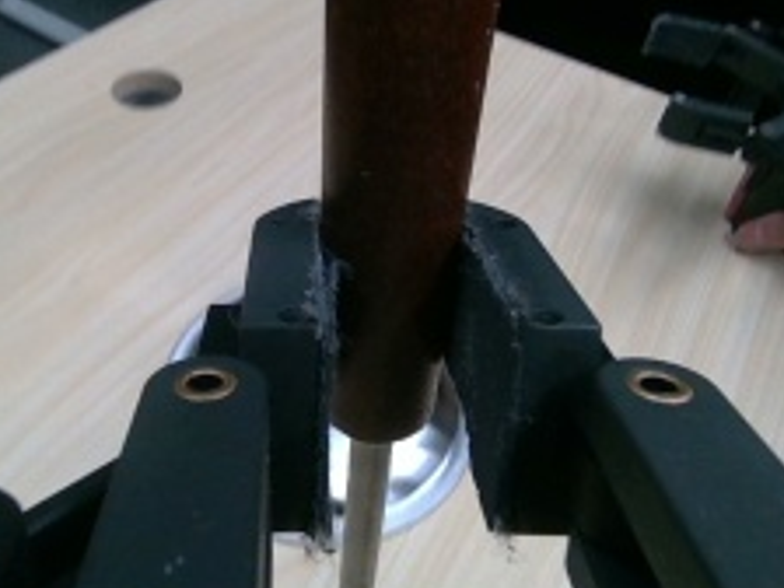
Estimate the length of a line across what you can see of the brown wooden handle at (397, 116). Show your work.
Actual size ~ 1.7 cm
Opposite edges: (323, 115), (476, 119)
Apparent size = sqrt((476 - 323)**2 + (119 - 115)**2) = 153 px
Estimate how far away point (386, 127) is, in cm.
8.3
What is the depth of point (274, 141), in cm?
51.0
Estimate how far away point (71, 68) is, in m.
0.556
